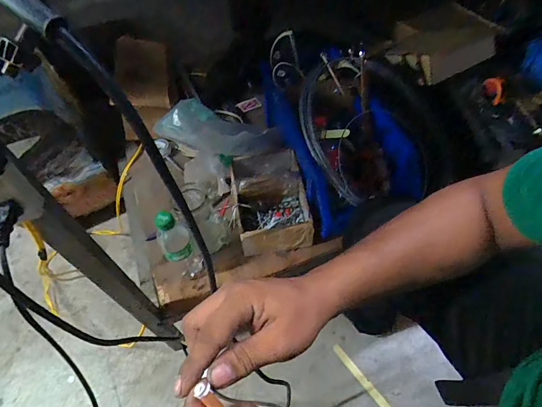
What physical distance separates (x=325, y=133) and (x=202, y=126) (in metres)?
0.24

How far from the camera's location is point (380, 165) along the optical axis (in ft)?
2.60

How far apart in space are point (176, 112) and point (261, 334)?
55.1 cm

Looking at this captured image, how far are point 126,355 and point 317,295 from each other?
75.2 centimetres

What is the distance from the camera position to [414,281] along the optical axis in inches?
14.23

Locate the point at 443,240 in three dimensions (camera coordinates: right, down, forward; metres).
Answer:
(0.177, 0.037, 0.360)

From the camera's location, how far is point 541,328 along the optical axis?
1.386 ft

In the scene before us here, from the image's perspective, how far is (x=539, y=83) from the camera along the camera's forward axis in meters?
1.00

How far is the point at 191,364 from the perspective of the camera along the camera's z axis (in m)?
0.25

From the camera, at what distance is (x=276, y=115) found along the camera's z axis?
0.86 metres

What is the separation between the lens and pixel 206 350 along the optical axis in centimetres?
25.4

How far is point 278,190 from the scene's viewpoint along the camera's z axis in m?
0.80

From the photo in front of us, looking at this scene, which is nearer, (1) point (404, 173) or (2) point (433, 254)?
(2) point (433, 254)

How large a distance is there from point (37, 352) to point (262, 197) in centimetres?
68.5

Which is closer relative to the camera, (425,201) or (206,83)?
(425,201)

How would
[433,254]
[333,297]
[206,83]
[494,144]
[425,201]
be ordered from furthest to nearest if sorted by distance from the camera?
[206,83] → [494,144] → [425,201] → [433,254] → [333,297]

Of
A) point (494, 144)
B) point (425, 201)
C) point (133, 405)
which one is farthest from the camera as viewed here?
point (494, 144)

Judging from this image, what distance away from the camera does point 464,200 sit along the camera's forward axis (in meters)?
0.38

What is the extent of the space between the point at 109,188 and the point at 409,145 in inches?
31.31

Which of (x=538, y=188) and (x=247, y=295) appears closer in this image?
(x=247, y=295)

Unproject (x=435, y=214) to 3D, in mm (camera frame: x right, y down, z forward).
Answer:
(177, 12, 375)

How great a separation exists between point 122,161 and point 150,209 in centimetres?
23.9

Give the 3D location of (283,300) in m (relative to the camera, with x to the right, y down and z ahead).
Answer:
(0.010, 0.078, 0.281)
